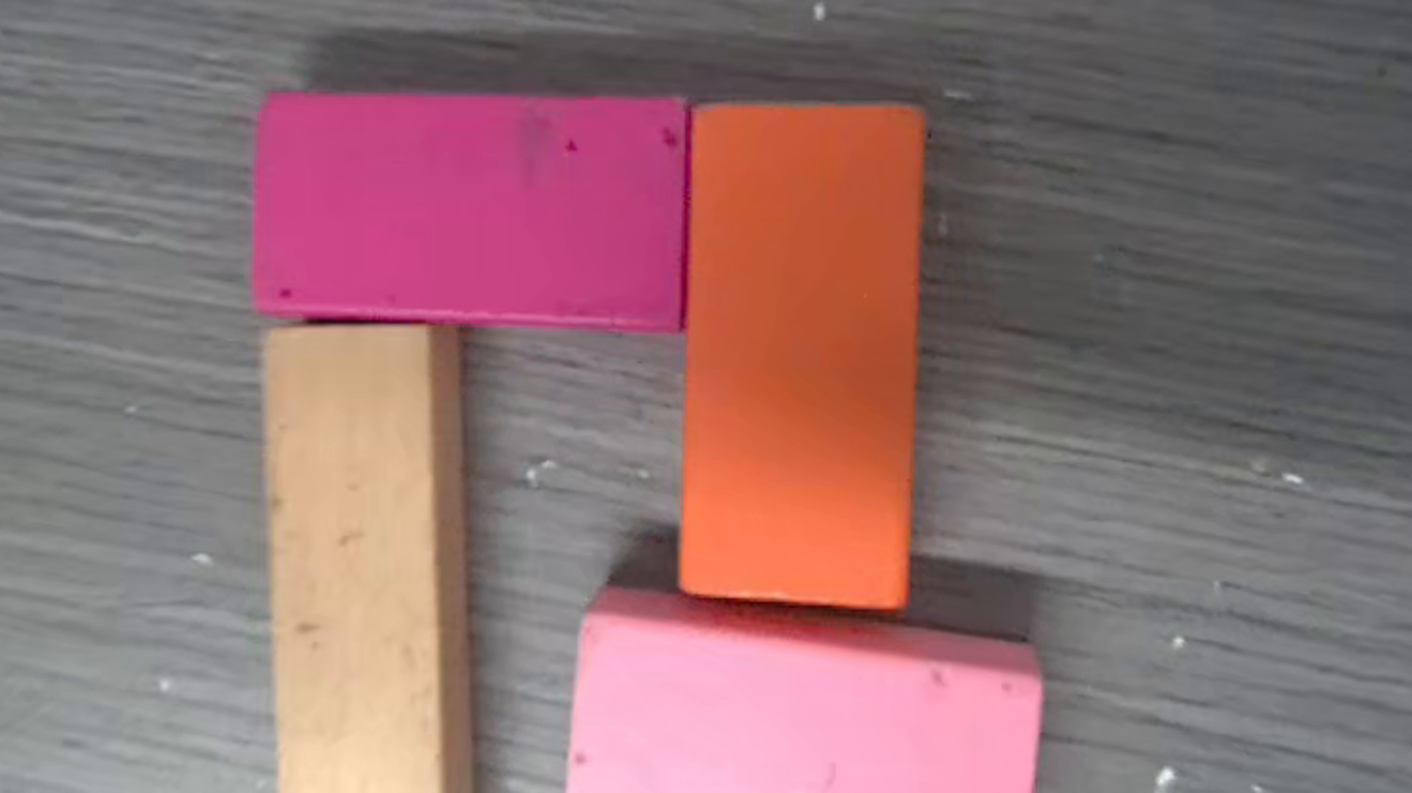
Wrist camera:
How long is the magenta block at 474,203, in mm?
60 millimetres
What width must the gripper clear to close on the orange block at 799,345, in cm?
2.9 centimetres
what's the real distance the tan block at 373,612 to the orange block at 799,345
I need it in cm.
6.7 centimetres
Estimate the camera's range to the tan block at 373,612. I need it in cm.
17.3 centimetres
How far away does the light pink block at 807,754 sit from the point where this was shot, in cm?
16.4 centimetres
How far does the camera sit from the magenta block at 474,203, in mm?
168 millimetres
